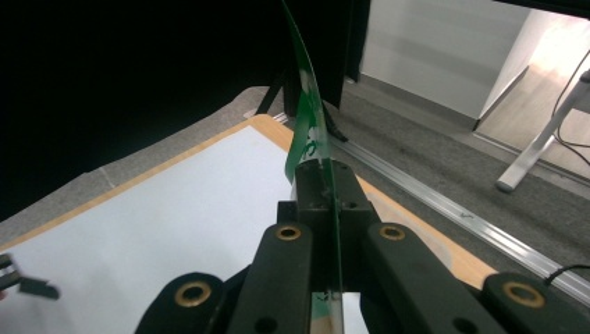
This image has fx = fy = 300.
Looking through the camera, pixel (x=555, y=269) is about 1.1m away.
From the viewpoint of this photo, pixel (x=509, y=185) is 1.3m away.
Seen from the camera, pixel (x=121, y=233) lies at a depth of 0.5m.
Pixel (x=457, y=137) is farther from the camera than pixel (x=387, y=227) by 1.5m.
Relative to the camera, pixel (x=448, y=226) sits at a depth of 1.2m.
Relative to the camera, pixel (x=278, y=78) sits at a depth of 1.6m.
